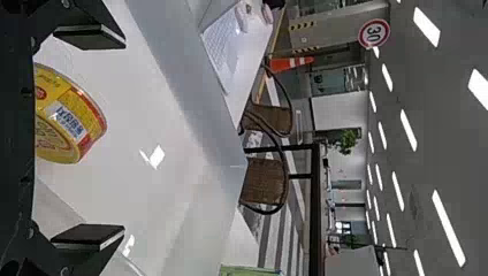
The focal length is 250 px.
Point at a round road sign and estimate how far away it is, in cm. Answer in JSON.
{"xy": [374, 35], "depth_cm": 406.4}
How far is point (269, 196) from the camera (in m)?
1.55
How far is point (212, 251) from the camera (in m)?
0.36
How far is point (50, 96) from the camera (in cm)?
16.7
